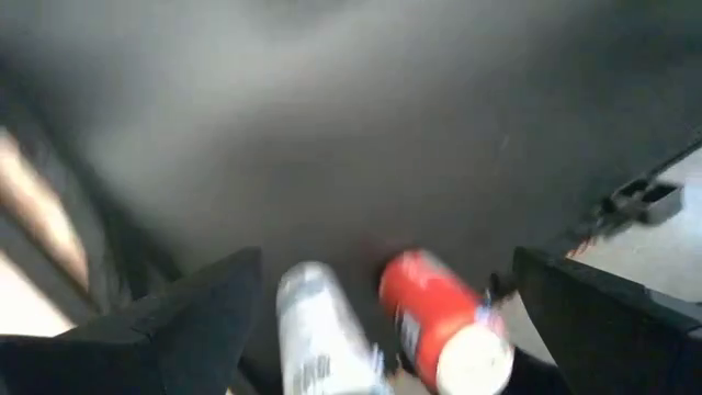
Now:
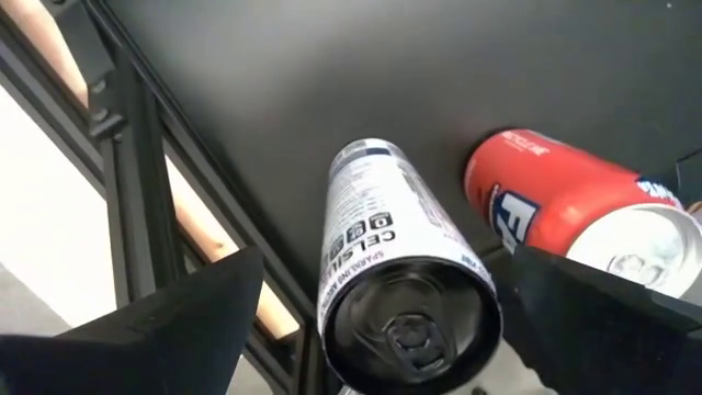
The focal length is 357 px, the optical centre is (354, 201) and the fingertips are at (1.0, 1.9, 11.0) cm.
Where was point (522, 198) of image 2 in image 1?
[413, 317]
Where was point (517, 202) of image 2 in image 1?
[410, 320]
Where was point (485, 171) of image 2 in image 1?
[391, 290]
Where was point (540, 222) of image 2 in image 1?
[422, 339]
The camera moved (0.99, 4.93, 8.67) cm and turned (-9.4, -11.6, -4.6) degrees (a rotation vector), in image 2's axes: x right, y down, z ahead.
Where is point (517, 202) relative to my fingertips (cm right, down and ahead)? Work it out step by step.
In image 1: (410, 320)
Lens distortion: small
With the camera's turn undone = (410, 320) rotated by (9.4, 11.6, 4.6) degrees = (476, 269)
Disparity in y = 269 - 202 = 67 px
Pixels from centre = 269 - 201 = 68 px
Depth = (focal length * move down - pixels from centre * move ahead) / disparity = (357 * 4.93 - 68 * 8.67) / 67 = (1760.01 - 589.56) / 67 = 1170.45 / 67 = 17.5 cm
Right of the camera = (x - centre x) * depth / focal length = (517 - 354) * 17.5 / 357 = 8.0 cm
Down from the camera = (y - centre y) * depth / focal length = (202 - 201) * 17.5 / 357 = 0.0 cm
From the fingertips = (right, down, depth) - fingertips = (8.0, 0.0, 17.5) - (1.0, 1.9, 11.0) = (7.0, -1.9, 6.5) cm
Between the fingers? no
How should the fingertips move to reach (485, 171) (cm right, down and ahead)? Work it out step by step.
In image 1: (391, 290)
Lens distortion: small
With the camera's turn undone = (391, 290) rotated by (9.4, 11.6, 4.6) degrees = (459, 238)
Disparity in y = 238 - 171 = 67 px
Pixels from centre = 238 - 201 = 37 px
Depth = (focal length * move down - pixels from centre * move ahead) / disparity = (357 * 4.93 - 37 * 8.67) / 67 = (1760.01 - 320.79) / 67 = 1439.22 / 67 = 21.5 cm
Right of the camera = (x - centre x) * depth / focal length = (485 - 354) * 21.5 / 357 = 7.9 cm
Down from the camera = (y - centre y) * depth / focal length = (171 - 201) * 21.5 / 357 = -1.8 cm
From the fingertips = (right, down, depth) - fingertips = (7.9, -1.8, 21.5) - (1.0, 1.9, 11.0) = (6.9, -3.7, 10.5) cm
Between the fingers? no
